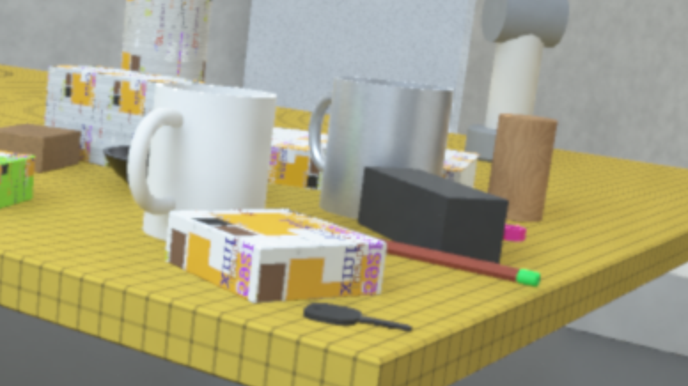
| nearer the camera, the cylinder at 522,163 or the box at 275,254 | The box |
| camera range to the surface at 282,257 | 53 cm |
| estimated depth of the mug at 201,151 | 63 cm |
